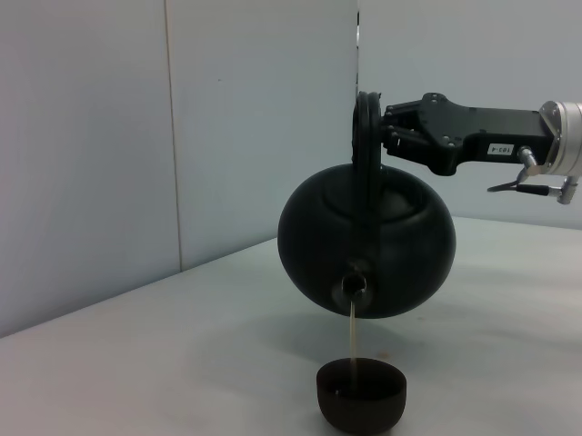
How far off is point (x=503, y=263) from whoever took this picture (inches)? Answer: 25 inches, roughly.
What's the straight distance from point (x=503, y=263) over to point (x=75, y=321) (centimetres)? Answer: Straight line: 45 centimetres.
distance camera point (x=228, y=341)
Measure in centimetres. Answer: It's about 44 centimetres away.
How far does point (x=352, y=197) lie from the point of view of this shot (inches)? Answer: Approximately 14 inches.
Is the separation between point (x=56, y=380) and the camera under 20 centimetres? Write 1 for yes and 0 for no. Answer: 0
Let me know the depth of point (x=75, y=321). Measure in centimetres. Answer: About 49 centimetres.
